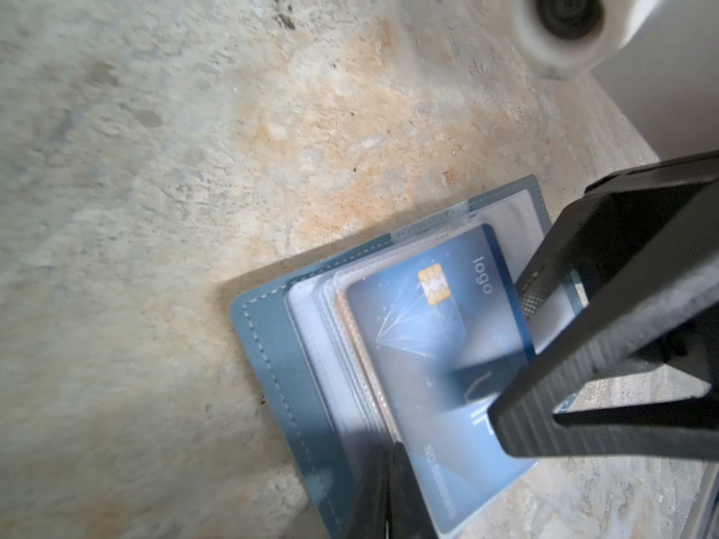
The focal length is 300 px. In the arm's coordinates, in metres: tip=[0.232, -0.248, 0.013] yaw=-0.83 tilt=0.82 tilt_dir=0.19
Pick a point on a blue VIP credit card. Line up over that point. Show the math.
Blue VIP credit card: at (438, 315)
Spot straight below the gripper: (368, 452)
Error right in the picture ≈ 0.014 m
Error up in the picture ≈ 0.042 m
Picture right, in the arm's axes = (cos(yaw), sin(yaw)) = (cos(-0.83), sin(-0.83)) = (0.675, -0.738)
Picture up, in the arm's axes = (-sin(yaw), cos(yaw)) = (0.738, 0.675)
Move = error right × picture right + error up × picture up = 0.014 × (0.675, -0.738) + 0.042 × (0.738, 0.675) = (0.040, 0.018) m
Target = tip + move = (0.232, -0.248) + (0.040, 0.018) = (0.272, -0.230) m
Length of the move = √(0.040² + 0.018²) = 0.044 m
Lined up to begin with (within 0.02 m)? 0.044 ≥ 0.02, so no
